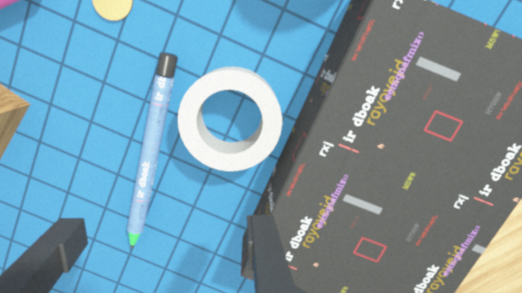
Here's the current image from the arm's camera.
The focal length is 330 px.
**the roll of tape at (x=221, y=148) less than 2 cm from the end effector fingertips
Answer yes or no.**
no

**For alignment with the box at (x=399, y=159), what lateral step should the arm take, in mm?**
right by 97 mm

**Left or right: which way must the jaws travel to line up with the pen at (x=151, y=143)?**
left

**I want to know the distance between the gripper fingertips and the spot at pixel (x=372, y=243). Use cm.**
9.5 cm

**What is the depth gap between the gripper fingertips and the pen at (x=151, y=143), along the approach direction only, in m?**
0.052 m

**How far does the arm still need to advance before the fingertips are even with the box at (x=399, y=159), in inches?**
0.8 in

